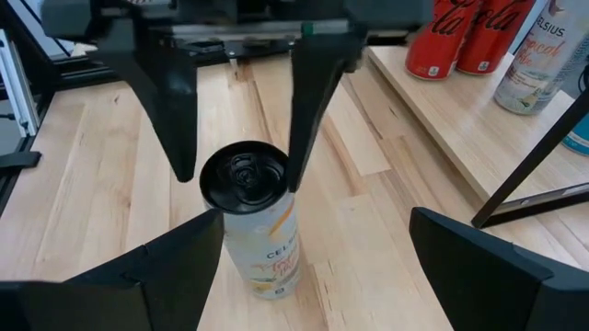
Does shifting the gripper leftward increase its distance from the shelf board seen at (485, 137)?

Yes.

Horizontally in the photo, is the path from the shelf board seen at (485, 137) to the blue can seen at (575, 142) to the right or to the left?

right

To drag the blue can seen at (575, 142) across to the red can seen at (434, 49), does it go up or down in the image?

up

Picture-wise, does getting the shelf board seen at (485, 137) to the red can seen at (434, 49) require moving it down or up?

up

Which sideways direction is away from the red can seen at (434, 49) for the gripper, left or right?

left

